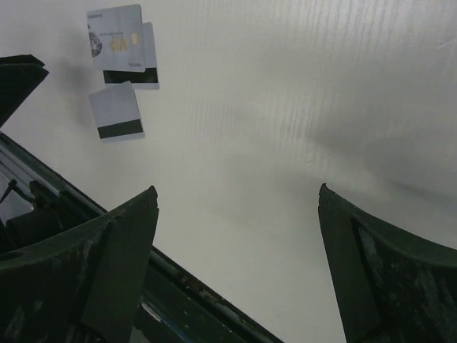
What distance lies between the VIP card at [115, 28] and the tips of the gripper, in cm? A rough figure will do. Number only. 21
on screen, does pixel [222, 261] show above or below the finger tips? below
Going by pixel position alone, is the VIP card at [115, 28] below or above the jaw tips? above
